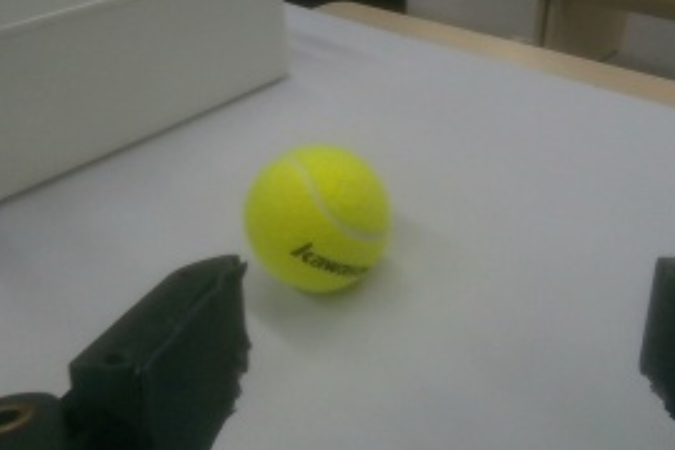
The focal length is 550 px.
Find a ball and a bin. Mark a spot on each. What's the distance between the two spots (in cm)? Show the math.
Ball: pixel (318, 216), depth ≈ 22.4 cm
Bin: pixel (81, 63), depth ≈ 32.9 cm
Gap across the image ≈ 18.8 cm
Depth gap = 32.9 − 22.4 = 10.5 cm
Total distance = √(gap across the image² + depth gap²) = √(18.8² + 10.5²) = 21.5 cm
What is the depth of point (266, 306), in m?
0.26
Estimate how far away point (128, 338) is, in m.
0.07
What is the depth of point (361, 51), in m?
0.49
